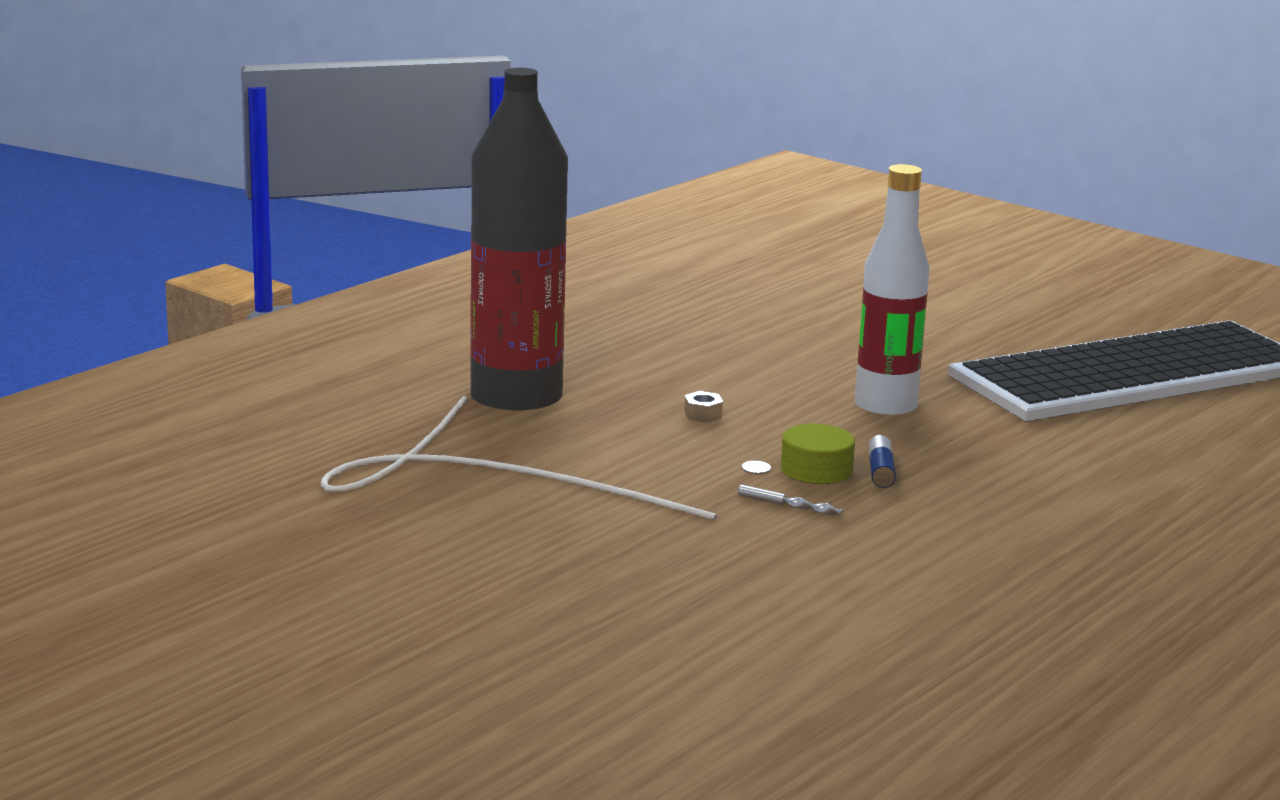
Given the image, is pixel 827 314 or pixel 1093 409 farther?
pixel 827 314

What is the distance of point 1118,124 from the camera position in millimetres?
4531

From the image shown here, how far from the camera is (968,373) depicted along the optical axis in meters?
2.10

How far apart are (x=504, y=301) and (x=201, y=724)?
619mm

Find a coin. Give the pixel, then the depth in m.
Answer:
(756,467), 1.898 m

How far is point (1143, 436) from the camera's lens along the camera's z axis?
2.00 m

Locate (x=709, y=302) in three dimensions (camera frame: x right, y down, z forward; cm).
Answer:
(7.5, -10.5, 231.2)

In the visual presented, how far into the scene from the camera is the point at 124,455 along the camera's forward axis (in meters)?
1.88

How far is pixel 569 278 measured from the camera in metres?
2.37

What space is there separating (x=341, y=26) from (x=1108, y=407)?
360.1 cm

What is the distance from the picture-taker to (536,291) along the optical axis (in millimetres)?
1969

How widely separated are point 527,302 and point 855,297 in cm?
50.5

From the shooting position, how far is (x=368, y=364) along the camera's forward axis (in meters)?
2.10

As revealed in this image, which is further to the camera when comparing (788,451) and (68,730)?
(788,451)

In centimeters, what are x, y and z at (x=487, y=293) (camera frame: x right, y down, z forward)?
(-14.0, -9.8, 197.4)

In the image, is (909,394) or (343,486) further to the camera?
(909,394)

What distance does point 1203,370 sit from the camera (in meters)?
2.12

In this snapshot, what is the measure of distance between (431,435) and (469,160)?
1.56 metres
